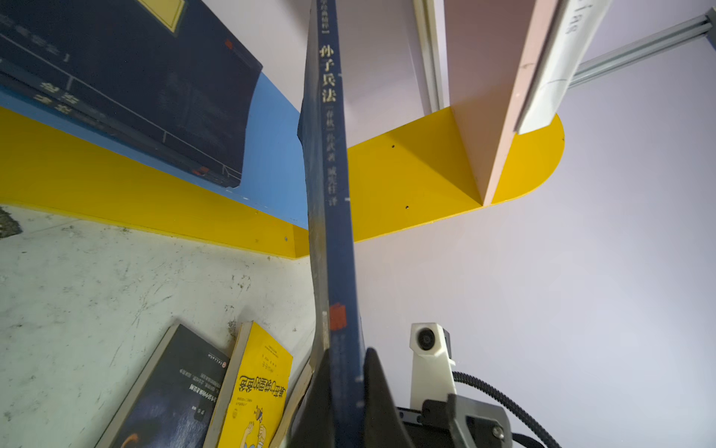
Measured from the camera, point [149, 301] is twenty-nine centimetres away.
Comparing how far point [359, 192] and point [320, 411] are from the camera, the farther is point [359, 192].
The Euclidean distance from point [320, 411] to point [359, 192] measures forty-eight centimetres.
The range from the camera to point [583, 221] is fifty-seven centimetres.
